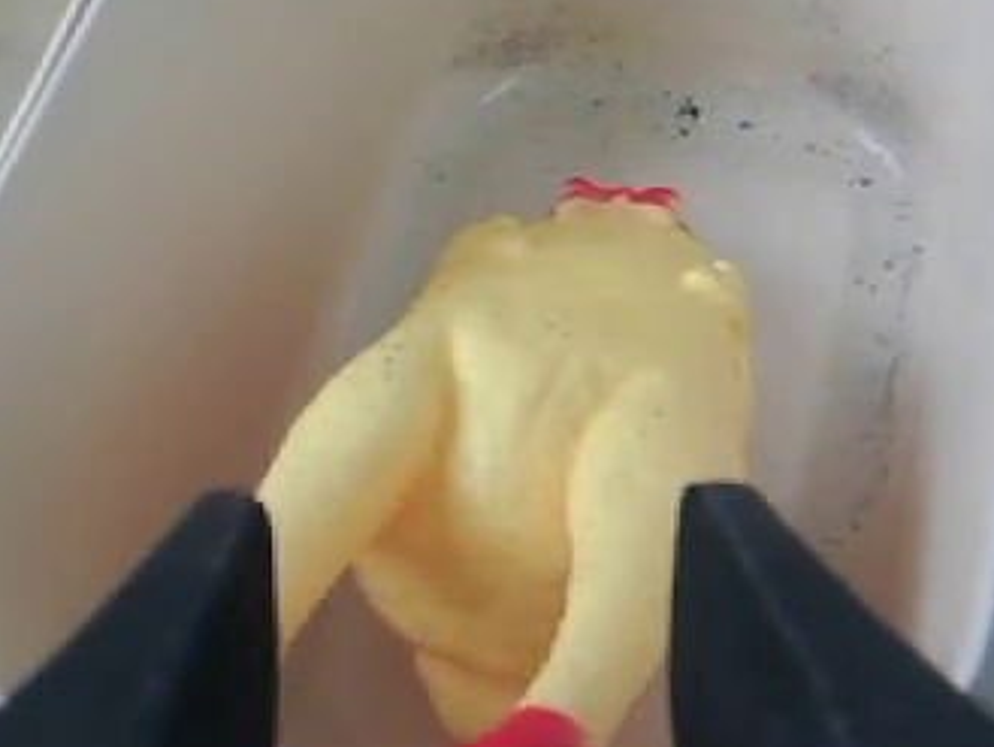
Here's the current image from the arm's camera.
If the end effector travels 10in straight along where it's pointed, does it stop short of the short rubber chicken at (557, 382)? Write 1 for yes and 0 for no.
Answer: 0
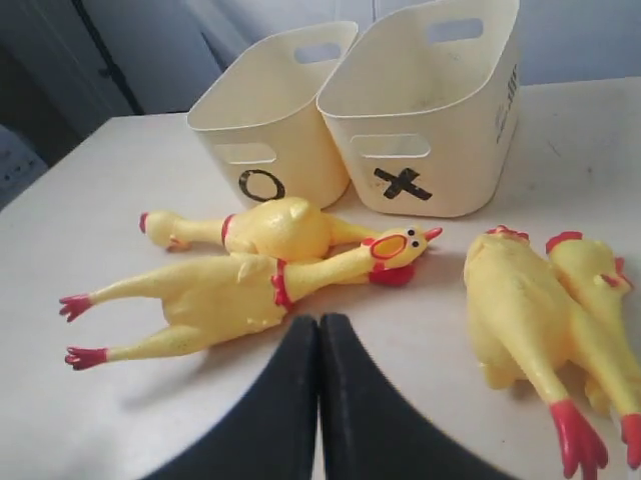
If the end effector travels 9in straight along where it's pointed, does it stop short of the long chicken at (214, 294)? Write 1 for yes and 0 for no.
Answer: 1
